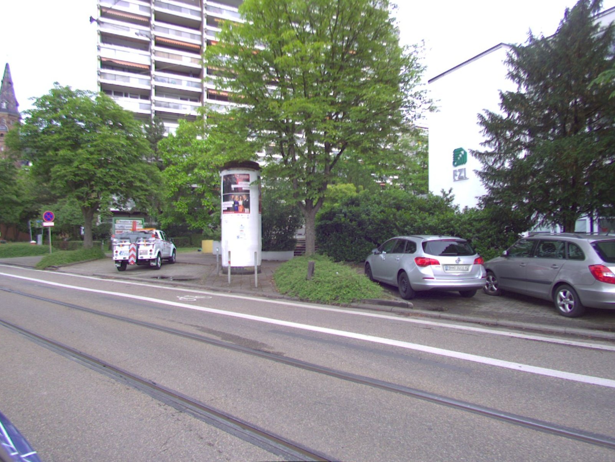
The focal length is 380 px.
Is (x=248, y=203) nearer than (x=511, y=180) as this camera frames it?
No

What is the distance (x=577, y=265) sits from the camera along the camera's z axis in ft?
22.7

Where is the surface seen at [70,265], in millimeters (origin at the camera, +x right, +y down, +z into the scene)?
(-13167, 1879, 21057)

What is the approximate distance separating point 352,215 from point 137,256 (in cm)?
981

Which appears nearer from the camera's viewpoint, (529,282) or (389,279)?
(529,282)

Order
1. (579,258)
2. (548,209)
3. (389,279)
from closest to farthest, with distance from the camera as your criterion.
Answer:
(579,258) → (389,279) → (548,209)

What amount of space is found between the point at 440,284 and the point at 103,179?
68.1 ft

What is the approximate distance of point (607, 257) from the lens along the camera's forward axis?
6484 mm

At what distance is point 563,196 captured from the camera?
11466 millimetres

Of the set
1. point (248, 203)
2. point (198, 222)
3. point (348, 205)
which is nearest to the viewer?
point (248, 203)

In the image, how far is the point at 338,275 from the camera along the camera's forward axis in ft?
32.5

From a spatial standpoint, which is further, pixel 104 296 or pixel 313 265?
pixel 313 265

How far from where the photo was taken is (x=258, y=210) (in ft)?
48.2

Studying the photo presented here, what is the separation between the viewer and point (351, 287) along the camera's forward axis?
9080mm

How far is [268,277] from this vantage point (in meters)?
14.0

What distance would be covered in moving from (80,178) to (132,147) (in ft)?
15.2

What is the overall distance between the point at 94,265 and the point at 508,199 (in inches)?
850

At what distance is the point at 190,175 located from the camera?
3849cm

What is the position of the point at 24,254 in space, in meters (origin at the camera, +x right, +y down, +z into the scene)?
(-22.57, 1.82, 30.24)

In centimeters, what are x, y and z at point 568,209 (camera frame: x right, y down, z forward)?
(798, -65, 1186)

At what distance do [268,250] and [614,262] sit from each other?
15.9 meters

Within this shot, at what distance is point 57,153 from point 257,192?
16.6 m

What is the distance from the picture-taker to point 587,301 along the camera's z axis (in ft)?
22.1
